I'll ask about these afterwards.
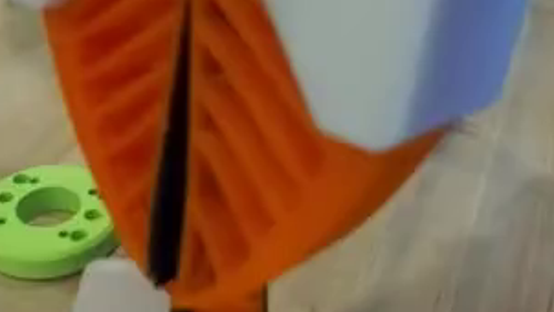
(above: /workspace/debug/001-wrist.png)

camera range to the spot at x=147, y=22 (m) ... 0.13
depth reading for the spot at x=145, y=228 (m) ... 0.15
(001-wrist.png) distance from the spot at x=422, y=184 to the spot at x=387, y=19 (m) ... 0.40
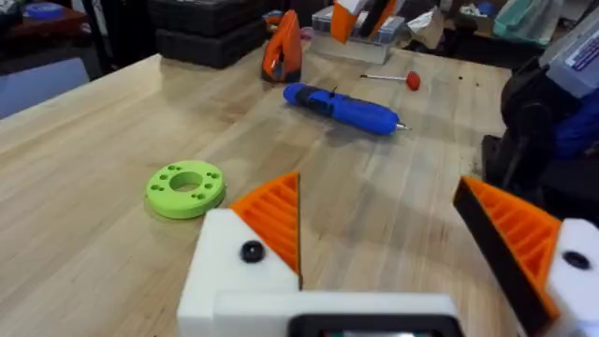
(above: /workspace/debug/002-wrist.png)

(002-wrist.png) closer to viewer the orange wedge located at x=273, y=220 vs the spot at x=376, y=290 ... orange wedge located at x=273, y=220
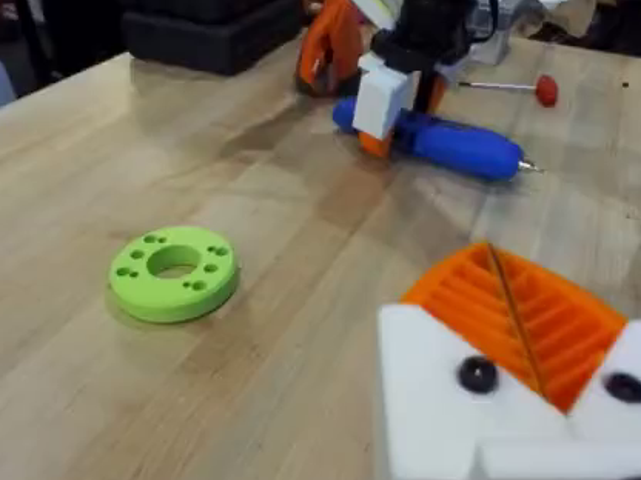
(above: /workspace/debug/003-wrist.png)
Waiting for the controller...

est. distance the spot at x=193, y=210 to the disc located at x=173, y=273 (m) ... 0.09
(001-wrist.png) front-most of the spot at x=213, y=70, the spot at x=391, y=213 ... spot at x=213, y=70
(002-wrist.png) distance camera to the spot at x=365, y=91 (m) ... 0.69
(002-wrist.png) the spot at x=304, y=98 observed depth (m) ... 0.59
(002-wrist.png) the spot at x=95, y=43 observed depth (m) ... 2.30
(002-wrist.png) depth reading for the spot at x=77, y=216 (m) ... 0.38
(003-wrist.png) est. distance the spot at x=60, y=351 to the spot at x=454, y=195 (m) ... 0.35
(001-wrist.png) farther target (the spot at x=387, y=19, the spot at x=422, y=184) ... spot at x=422, y=184
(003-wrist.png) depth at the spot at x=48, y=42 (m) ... 2.56
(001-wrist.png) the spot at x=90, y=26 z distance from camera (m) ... 0.14
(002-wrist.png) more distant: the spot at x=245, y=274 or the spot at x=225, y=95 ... spot at x=225, y=95
